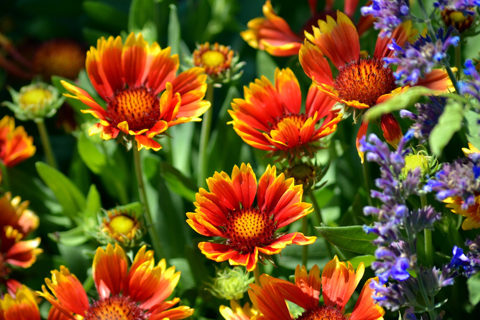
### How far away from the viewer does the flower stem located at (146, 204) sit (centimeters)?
35.0

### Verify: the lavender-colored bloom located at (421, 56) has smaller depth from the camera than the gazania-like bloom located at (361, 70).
yes

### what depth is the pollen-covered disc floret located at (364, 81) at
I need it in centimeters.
32.0

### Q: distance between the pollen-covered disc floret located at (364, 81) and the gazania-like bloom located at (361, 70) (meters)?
0.009

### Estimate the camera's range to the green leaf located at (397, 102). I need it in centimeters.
24.1

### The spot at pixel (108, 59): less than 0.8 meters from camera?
yes

